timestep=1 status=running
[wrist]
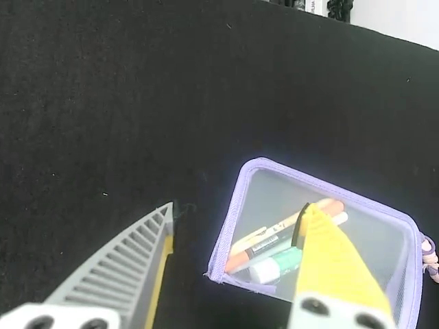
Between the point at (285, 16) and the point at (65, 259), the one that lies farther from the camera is the point at (285, 16).
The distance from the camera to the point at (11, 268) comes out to 25.9 cm.
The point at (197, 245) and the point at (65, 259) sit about 11.5 cm from each other.
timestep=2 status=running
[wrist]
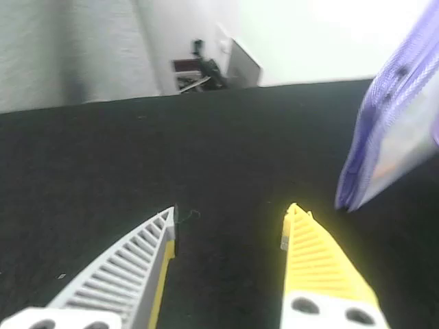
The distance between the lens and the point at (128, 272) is 9.3 cm.
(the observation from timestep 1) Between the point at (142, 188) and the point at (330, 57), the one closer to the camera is the point at (142, 188).
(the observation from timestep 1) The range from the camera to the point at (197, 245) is 29.4 cm.
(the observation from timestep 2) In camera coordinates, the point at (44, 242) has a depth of 27.2 cm.
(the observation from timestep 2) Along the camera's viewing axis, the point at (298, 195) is 34.8 cm out.
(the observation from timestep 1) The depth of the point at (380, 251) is 29.2 cm.
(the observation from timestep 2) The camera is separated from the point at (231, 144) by 39.4 cm.
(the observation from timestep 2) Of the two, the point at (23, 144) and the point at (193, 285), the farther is the point at (23, 144).
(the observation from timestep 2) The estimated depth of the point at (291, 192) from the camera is 35.1 cm.
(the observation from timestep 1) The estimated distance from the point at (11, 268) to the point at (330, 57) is 37.9 cm.
